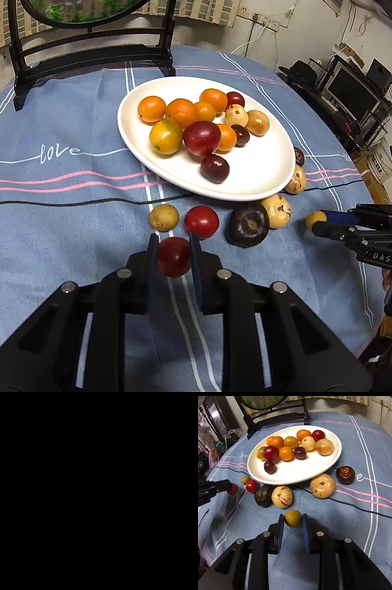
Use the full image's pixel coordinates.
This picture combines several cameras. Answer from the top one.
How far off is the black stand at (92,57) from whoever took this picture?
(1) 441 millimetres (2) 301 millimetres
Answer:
2
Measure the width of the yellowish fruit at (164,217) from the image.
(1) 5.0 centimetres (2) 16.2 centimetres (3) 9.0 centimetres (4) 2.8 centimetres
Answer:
4
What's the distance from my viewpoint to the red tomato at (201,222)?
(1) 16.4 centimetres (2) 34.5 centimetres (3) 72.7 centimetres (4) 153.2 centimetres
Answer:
1
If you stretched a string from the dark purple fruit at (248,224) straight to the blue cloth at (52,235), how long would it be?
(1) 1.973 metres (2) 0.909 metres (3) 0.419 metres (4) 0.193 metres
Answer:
4
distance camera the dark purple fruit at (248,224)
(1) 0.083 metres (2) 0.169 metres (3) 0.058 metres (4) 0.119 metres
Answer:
2
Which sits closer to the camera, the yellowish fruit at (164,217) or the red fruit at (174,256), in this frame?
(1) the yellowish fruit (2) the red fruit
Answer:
2
